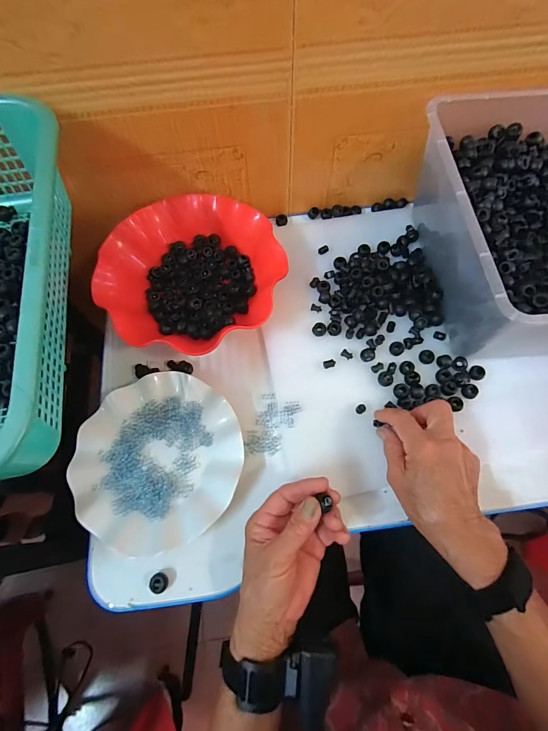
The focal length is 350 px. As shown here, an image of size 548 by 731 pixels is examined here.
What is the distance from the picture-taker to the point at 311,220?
531mm

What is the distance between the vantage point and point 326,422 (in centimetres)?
40.4

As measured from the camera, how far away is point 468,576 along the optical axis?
0.29m

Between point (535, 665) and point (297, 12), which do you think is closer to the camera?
point (535, 665)

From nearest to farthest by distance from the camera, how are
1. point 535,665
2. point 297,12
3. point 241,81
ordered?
point 535,665, point 297,12, point 241,81

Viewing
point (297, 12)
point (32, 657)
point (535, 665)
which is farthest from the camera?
point (32, 657)

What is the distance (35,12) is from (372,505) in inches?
21.85

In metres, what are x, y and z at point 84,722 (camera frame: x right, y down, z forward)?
(-0.459, 0.866, 0.843)

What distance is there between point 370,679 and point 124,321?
47.8cm

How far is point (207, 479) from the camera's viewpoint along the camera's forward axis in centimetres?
37.6

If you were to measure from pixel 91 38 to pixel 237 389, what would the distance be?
1.208ft

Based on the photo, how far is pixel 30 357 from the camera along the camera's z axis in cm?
23.2

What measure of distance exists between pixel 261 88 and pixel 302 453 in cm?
40.0

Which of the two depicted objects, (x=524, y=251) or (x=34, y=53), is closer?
(x=34, y=53)

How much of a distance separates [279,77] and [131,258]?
10.61 inches

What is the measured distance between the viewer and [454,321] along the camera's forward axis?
1.426 ft

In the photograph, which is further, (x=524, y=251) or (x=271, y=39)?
(x=524, y=251)

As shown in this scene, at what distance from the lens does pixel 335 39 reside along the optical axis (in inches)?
13.38

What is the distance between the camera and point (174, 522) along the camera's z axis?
1.171ft

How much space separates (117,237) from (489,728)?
65.0cm

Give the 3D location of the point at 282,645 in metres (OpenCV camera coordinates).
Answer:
(0.007, 0.247, 0.307)

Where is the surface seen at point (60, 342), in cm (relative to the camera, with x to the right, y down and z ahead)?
(-19.9, -2.1, 32.3)

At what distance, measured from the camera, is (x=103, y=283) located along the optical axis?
0.42 metres
